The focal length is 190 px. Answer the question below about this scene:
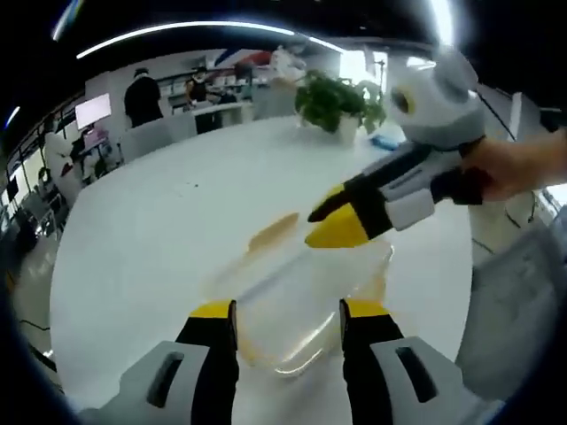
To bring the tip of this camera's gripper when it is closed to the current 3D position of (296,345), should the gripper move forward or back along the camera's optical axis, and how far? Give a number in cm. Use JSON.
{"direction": "forward", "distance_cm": 3.3}

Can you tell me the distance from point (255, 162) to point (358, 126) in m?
0.45

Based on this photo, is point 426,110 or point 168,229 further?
point 168,229

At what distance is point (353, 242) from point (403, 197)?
1.86 inches

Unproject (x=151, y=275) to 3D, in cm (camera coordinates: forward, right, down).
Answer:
(21.4, -20.3, 9.3)

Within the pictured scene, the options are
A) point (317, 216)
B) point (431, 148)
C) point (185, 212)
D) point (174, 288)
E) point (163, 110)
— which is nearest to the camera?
point (431, 148)

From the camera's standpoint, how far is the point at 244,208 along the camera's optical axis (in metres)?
0.34

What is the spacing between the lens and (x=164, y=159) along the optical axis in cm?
61.7

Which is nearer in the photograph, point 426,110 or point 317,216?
point 426,110

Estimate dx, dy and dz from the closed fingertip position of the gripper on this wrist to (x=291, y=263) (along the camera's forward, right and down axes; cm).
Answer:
(12.1, 0.7, 1.6)

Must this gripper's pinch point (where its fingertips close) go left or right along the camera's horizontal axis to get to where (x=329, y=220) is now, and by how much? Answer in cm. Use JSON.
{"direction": "right", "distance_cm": 3.2}

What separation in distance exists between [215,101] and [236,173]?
13.515ft

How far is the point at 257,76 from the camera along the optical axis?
3.54 m

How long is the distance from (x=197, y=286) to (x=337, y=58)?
588.1 cm

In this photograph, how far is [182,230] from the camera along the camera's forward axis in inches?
11.57

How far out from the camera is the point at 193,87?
266.6 centimetres

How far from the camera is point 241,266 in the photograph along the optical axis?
0.24 m

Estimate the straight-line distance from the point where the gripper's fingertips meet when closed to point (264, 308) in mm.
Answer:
93

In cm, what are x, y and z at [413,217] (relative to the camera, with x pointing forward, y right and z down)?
(9.9, 7.8, 0.3)

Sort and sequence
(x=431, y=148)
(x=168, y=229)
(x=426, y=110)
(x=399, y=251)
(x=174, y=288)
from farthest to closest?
1. (x=168, y=229)
2. (x=399, y=251)
3. (x=174, y=288)
4. (x=431, y=148)
5. (x=426, y=110)

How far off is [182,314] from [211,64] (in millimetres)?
4976

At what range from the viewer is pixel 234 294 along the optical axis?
0.21m

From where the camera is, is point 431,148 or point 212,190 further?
point 212,190

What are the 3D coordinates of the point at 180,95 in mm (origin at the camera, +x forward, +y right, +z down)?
(2947, -2334, -2544)

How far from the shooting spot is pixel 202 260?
0.24 metres

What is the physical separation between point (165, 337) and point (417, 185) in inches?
11.04

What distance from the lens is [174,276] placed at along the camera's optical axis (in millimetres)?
219
